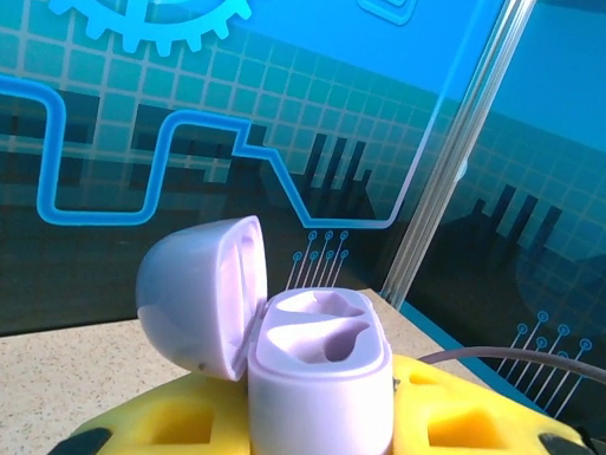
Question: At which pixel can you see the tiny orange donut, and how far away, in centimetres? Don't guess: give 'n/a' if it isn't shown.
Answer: n/a

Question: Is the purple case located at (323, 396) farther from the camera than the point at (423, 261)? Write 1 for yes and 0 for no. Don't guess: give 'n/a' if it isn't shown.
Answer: 0

